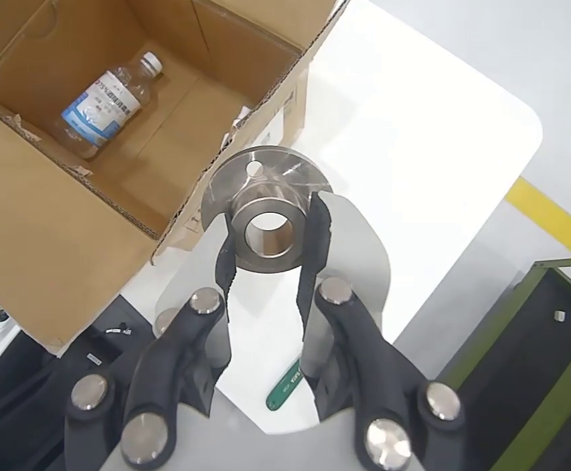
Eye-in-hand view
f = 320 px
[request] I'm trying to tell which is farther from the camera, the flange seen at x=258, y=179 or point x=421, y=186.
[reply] Point x=421, y=186.
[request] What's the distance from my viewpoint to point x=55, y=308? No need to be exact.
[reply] 25 cm.
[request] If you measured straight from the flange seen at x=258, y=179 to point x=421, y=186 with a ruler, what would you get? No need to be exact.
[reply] 38 cm.
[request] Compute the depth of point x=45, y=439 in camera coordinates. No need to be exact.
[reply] 65 cm.
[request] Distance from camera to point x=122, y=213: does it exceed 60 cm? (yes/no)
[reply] No.
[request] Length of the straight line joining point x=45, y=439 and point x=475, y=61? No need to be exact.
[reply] 174 cm.
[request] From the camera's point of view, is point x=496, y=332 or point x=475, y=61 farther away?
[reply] Point x=475, y=61.
